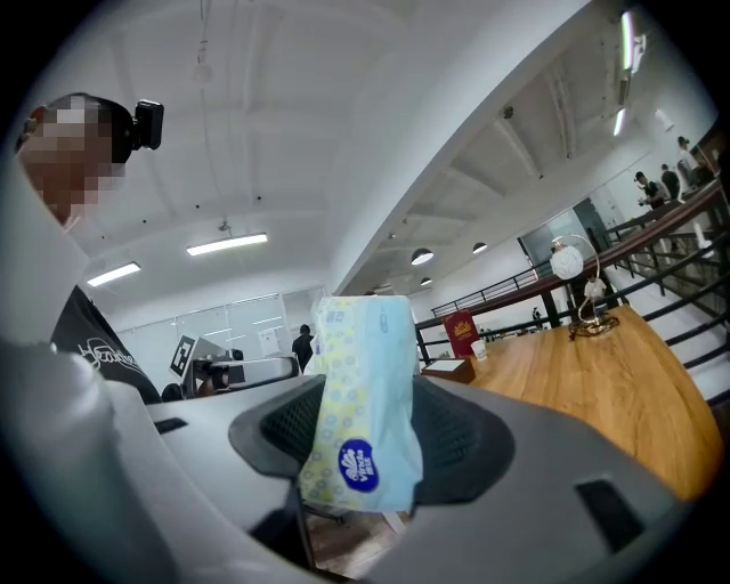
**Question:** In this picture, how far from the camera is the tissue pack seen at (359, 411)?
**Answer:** 0.08 m

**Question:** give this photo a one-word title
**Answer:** grasped

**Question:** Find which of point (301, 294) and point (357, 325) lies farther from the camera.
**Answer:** point (301, 294)

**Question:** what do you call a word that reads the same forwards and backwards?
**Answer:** it's called a palindrome, like 'level'.

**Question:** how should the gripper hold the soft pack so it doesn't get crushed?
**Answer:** gently, with a light squeeze

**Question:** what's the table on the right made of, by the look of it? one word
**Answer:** wood

